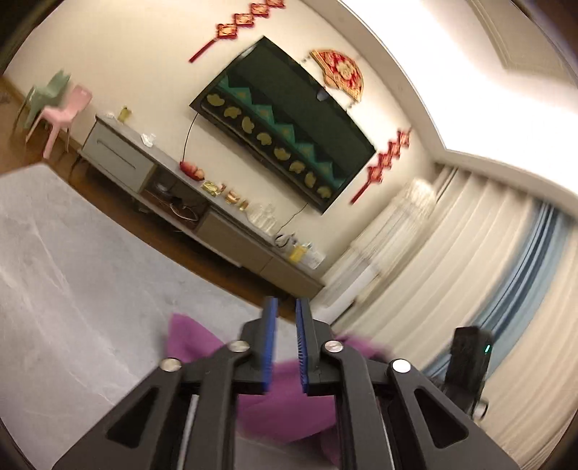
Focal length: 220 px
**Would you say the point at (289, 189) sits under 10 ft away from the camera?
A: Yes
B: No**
A

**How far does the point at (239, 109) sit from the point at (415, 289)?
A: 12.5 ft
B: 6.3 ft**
B

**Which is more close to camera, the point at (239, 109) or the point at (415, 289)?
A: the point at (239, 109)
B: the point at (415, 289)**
A

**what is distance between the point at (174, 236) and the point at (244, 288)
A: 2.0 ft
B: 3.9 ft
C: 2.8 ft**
A

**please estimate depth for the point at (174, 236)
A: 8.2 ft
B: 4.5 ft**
B

